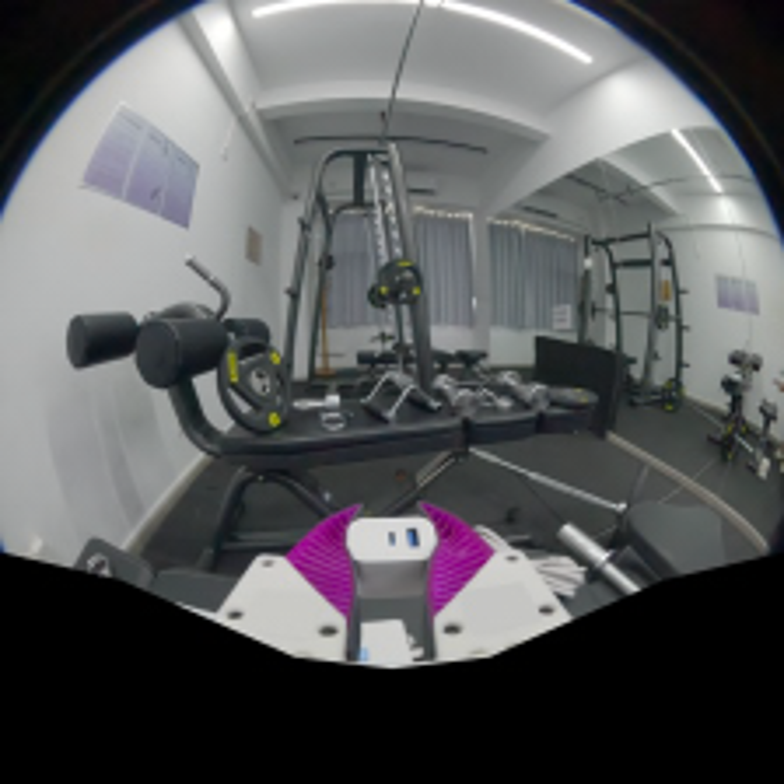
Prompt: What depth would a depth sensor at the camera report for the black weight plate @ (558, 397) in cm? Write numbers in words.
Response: eighty-seven centimetres

